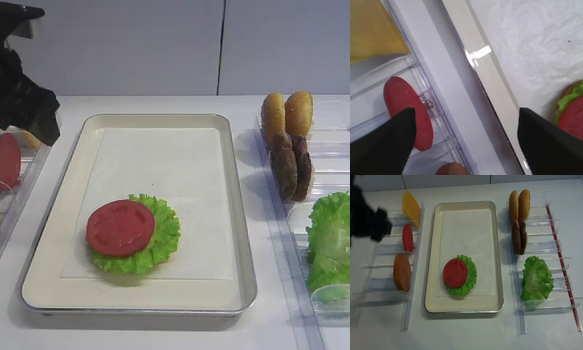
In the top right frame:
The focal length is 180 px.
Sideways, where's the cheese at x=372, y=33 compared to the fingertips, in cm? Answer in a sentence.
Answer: To line the gripper up with the cheese at x=372, y=33, it needs to move 10.0 cm left.
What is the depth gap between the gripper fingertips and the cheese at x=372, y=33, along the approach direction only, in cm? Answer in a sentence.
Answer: To be level with the cheese at x=372, y=33, the gripper must still advance 9.3 cm.
